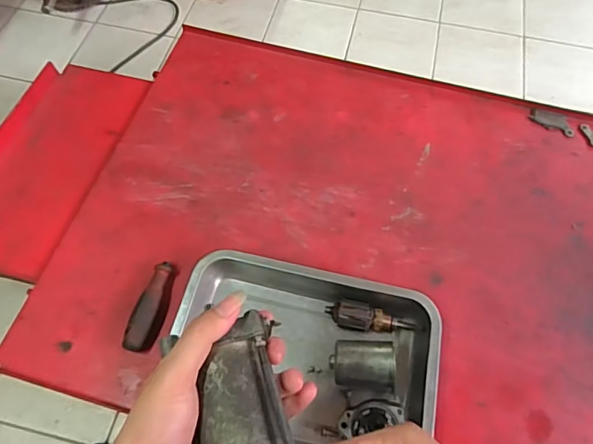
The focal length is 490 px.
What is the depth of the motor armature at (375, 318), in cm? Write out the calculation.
Opposite edges: (324, 310), (415, 327)
True size ~ 11.8 cm
Apparent size = sqrt((415 - 324)**2 + (327 - 310)**2) = 93 px
Depth = focal length * true size / apparent size = 490 * 11.8 / 93 = 62.2 cm
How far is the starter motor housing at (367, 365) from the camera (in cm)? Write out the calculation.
Opposite edges: (329, 364), (396, 364)
True size ~ 7.9 cm
Apparent size = 396 - 329 = 67 px
Depth = focal length * true size / apparent size = 490 * 7.9 / 67 = 57.8 cm
